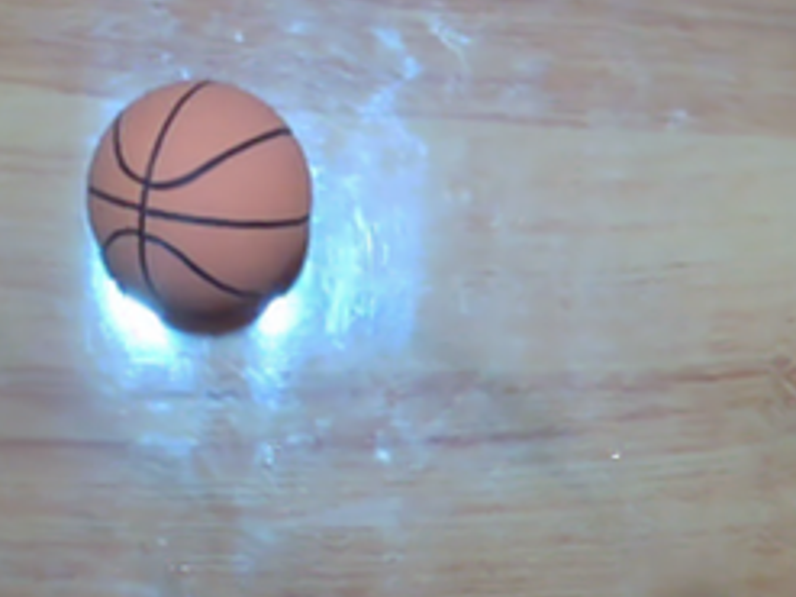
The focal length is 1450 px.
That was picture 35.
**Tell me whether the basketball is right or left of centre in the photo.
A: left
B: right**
A

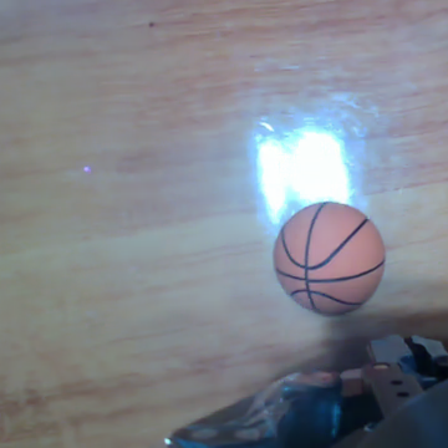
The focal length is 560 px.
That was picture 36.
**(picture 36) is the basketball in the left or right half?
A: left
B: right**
B

